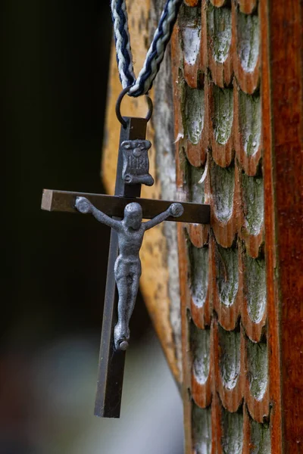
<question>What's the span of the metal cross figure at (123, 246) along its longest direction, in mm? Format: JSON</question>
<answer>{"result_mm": 87}</answer>
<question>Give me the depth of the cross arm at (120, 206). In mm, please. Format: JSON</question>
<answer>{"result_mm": 324}</answer>
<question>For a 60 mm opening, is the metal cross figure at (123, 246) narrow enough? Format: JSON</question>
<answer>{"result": true}</answer>
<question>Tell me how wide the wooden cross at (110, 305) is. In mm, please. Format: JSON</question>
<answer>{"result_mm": 44}</answer>
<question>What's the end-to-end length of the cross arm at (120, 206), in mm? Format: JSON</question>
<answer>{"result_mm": 44}</answer>
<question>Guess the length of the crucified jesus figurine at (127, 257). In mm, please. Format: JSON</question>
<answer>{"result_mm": 39}</answer>
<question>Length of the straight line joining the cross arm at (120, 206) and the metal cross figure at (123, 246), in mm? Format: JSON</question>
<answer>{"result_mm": 11}</answer>
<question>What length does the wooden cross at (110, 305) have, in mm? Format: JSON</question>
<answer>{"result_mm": 80}</answer>
